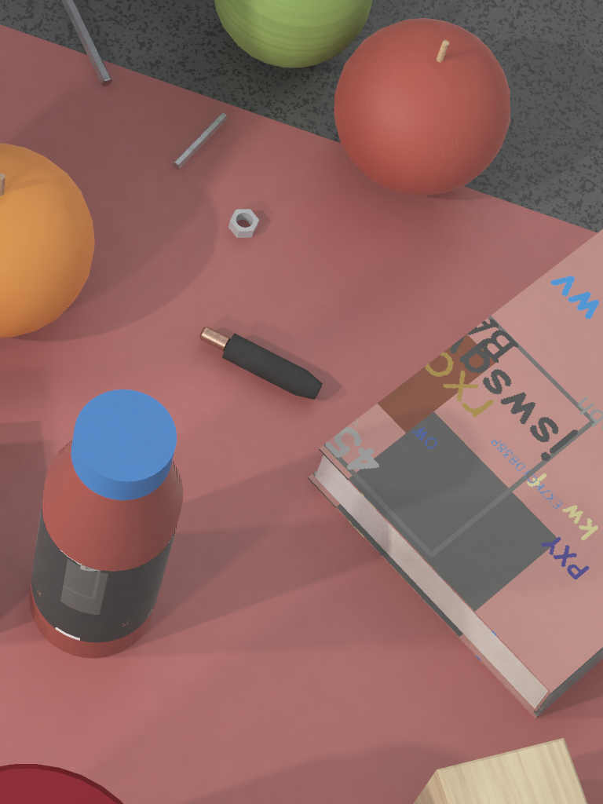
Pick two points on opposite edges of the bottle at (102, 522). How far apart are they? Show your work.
True span ≈ 4.1 cm
Edge pixels: (40, 507), (172, 540)
Span in pixels = √((172 − 40)² + (540 − 507)²) = 136 px
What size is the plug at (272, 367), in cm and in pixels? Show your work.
True span ≈ 4.8 cm
Edge pixels: (201, 331), (318, 391)
Span in pixels = √((318 − 201)² + (391 − 331)²) = 131 px
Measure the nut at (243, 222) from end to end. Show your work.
True span ≈ 1.2 cm
Edge pixels: (237, 236), (250, 209)
Span in pixels = √((250 − 237)² + (236 − 209)²) = 30 px
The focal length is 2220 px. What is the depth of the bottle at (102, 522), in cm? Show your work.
Depth = focal length × true span / span in pixels = 2220 × 4.1 / 136 = 66.9 cm
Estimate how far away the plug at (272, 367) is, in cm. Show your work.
Depth = focal length × true span / span in pixels = 2220 × 4.8 / 131 = 81.3 cm
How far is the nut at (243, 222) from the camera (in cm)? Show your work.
Depth = focal length × true span / span in pixels = 2220 × 1.2 / 30 = 88.8 cm
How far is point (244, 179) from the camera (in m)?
0.847
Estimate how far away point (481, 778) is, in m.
0.704
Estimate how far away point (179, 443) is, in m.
0.791
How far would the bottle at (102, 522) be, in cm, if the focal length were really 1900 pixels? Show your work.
Depth = focal length × true span / span in pixels = 1900 × 4.1 / 136 = 57.3 cm
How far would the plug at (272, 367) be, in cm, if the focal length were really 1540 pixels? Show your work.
Depth = focal length × true span / span in pixels = 1540 × 4.8 / 131 = 56.4 cm
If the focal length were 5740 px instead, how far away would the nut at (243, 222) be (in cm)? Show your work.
Depth = focal length × true span / span in pixels = 5740 × 1.2 / 30 = 229.6 cm
